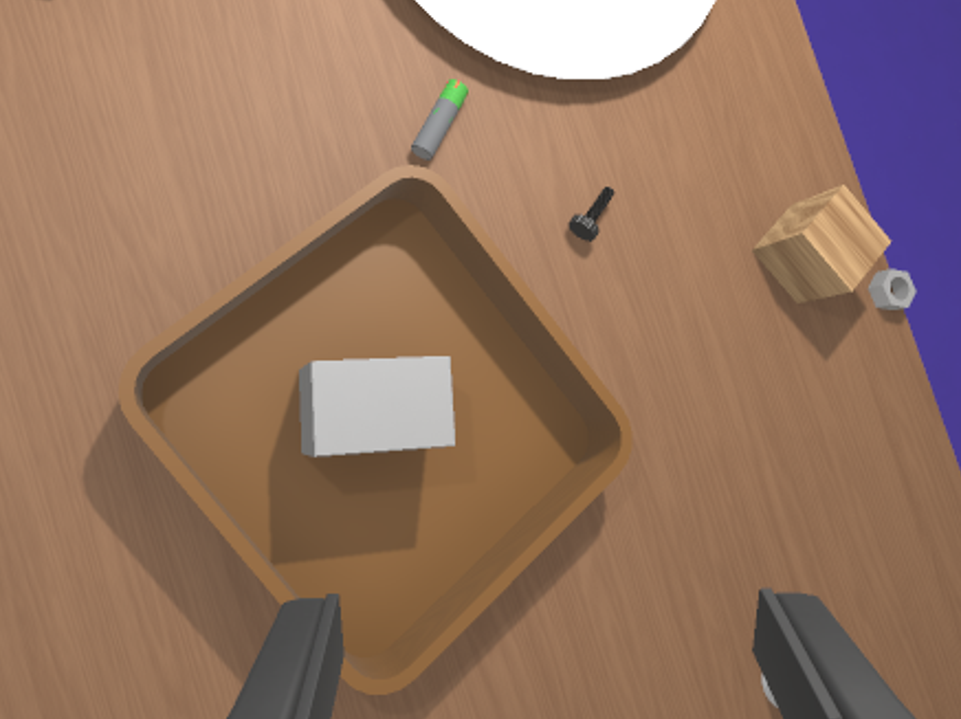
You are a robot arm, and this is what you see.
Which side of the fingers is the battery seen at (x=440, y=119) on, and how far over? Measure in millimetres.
left by 29
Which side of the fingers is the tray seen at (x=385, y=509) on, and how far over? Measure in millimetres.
left by 57
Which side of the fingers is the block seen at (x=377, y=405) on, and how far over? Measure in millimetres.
left by 56
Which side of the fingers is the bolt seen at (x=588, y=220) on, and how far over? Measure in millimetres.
right by 60
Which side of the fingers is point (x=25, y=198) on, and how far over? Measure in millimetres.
left by 240
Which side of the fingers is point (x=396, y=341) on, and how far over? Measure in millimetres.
left by 53
